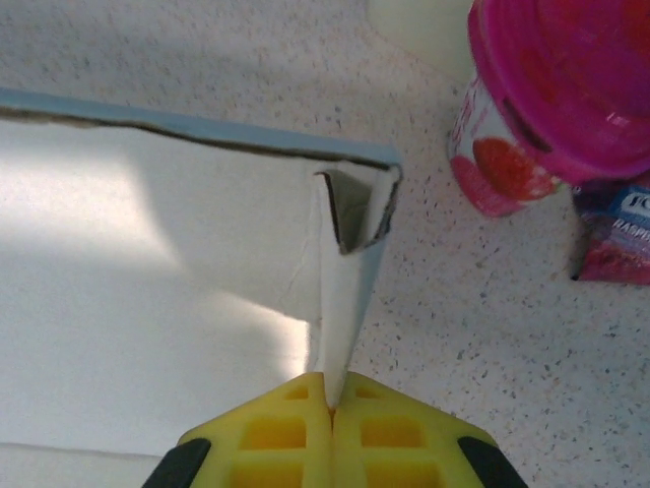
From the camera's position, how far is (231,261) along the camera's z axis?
0.185 m

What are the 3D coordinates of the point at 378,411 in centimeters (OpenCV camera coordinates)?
(0.9, 3.0, 7.2)

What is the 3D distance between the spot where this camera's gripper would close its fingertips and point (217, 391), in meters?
0.099

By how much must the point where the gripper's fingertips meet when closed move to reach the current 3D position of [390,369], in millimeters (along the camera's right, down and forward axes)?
(33, 31, 122)

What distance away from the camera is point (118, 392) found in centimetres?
17.3

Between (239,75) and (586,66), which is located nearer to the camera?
(586,66)

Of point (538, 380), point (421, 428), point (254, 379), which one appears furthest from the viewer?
point (538, 380)

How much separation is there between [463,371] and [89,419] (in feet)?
0.600

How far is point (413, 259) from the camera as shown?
0.756 feet

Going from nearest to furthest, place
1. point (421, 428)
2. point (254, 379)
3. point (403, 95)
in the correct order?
point (421, 428) < point (254, 379) < point (403, 95)

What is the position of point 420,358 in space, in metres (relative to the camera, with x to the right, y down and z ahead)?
(0.051, 0.060, 0.216)

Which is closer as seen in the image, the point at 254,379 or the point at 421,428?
the point at 421,428

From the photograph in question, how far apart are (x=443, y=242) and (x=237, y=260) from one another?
120 mm

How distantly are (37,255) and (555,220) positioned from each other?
10.90 inches

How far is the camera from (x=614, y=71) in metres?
0.137

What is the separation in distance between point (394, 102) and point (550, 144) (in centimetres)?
13.6

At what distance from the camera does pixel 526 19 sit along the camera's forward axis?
5.68 inches

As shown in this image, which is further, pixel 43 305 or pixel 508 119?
pixel 43 305

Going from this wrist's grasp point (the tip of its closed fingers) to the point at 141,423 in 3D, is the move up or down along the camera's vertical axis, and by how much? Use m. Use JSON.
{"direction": "down", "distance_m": 0.042}

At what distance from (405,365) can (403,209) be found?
8.9cm

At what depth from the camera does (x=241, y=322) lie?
0.589ft

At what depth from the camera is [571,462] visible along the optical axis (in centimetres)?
20.4

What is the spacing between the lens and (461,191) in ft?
0.793

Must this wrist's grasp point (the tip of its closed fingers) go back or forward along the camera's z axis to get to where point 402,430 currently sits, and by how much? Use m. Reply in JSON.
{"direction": "back", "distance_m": 0.022}

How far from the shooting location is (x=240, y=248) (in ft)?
0.613

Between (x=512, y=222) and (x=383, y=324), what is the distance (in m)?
0.100

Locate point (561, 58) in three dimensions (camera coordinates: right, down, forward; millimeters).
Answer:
(84, -68, 140)
